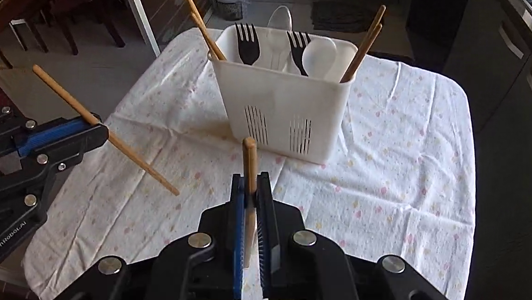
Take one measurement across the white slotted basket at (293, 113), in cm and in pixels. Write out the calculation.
True span ≈ 13.5 cm
Opposite edges: (215, 72), (344, 105)
Apparent span = √((344 − 215)² + (105 − 72)²) = 133 px
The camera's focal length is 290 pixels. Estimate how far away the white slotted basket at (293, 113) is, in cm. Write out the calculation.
Depth = focal length × true span ÷ apparent span = 290 × 13.5 ÷ 133 = 29.4 cm
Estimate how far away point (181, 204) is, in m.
0.355
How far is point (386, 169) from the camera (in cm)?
34.8
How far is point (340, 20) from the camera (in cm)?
174.6
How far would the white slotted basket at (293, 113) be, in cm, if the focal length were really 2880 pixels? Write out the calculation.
Depth = focal length × true span ÷ apparent span = 2880 × 13.5 ÷ 133 = 292.3 cm
